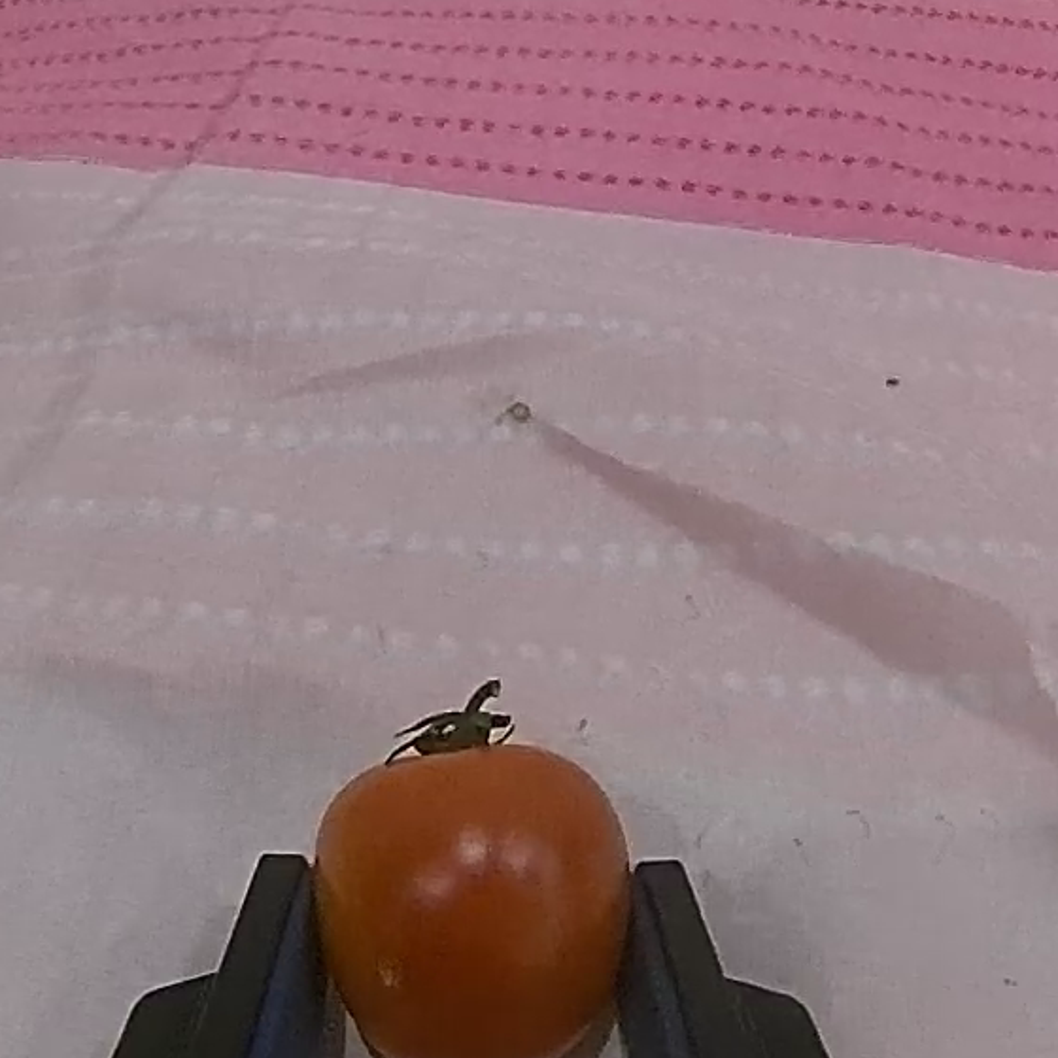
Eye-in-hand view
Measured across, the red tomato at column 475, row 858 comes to 3.2 centimeters.
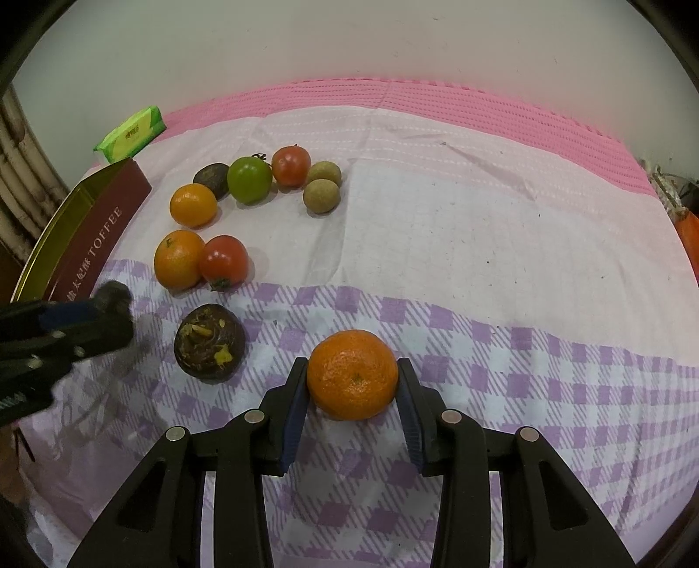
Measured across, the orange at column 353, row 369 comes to 3.6 centimeters.
